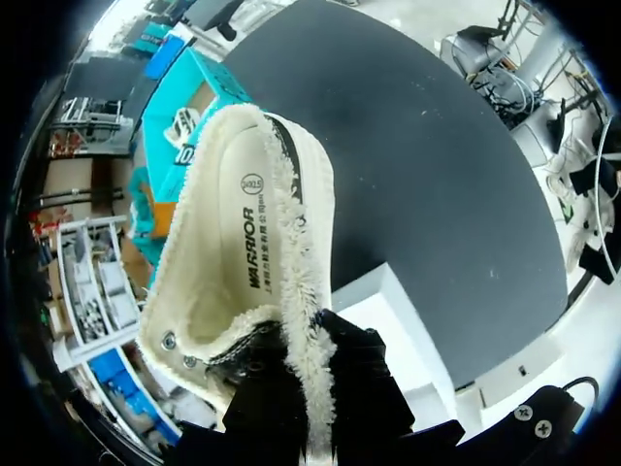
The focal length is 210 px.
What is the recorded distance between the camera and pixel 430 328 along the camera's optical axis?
33.6 cm

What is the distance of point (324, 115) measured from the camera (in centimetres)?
35.3

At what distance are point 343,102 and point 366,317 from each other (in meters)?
0.380

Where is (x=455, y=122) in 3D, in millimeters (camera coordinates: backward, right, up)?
(-267, 247, 214)

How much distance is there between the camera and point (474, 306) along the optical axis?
0.298 metres

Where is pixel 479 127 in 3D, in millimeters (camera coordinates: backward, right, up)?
(-249, 296, 209)

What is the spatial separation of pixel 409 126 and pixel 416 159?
6.4cm

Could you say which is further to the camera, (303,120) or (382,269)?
(303,120)

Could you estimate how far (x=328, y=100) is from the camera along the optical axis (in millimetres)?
344

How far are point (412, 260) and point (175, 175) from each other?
19.74 inches

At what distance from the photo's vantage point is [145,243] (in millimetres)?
1123

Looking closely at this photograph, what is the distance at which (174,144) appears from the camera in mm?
401

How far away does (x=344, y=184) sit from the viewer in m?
0.361

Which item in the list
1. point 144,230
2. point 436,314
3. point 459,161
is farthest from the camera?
point 144,230

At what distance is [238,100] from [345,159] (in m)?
0.254

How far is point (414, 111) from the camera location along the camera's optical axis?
29.1 centimetres

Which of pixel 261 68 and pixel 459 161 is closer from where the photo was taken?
pixel 459 161

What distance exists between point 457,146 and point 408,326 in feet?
1.019

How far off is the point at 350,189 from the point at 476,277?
11.44 inches

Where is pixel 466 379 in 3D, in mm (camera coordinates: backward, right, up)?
(-310, 350, -332)

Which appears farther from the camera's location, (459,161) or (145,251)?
(145,251)

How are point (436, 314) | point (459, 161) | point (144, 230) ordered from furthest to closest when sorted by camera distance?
point (144, 230) → point (436, 314) → point (459, 161)

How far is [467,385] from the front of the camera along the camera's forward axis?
1.020 ft
